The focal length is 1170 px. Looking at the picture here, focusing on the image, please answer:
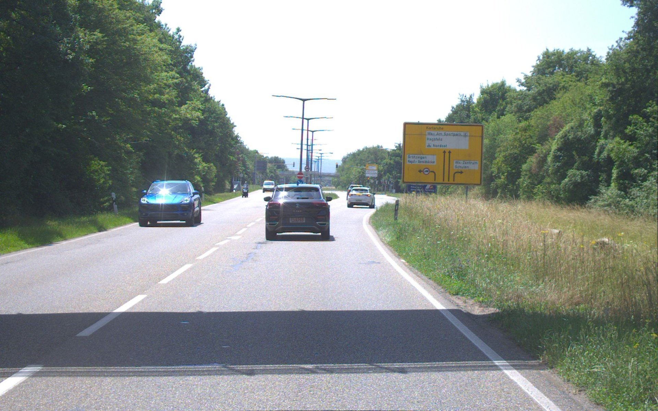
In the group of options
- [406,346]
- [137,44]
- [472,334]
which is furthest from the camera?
[137,44]

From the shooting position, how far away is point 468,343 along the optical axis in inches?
445

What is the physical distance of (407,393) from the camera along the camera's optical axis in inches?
338

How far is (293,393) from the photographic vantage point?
847 cm

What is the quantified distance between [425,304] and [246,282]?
4.07m

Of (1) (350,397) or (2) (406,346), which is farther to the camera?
(2) (406,346)

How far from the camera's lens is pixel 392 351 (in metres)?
10.7

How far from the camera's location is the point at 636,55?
70481 mm

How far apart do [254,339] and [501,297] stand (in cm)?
572

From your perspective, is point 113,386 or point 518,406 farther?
point 113,386

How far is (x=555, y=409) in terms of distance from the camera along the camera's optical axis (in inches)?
315

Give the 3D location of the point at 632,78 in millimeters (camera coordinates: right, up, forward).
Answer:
(18618, 7418, 71598)

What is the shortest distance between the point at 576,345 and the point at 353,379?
77.2 inches

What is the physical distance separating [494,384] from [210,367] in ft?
7.62

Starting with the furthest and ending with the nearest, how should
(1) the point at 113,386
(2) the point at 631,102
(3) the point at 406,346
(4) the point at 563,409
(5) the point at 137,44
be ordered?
1. (2) the point at 631,102
2. (5) the point at 137,44
3. (3) the point at 406,346
4. (1) the point at 113,386
5. (4) the point at 563,409

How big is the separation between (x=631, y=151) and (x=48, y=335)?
6002 cm

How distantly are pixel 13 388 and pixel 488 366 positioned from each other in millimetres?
3863

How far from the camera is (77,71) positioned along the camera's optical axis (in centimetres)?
3908

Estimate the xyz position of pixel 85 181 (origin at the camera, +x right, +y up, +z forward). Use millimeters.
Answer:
(-11295, 944, 54890)

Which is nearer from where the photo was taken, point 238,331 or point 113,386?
point 113,386

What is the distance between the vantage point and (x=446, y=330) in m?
12.3

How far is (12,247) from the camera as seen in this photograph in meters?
25.4

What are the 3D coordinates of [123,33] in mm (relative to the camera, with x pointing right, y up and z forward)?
(-8651, 7101, 49968)
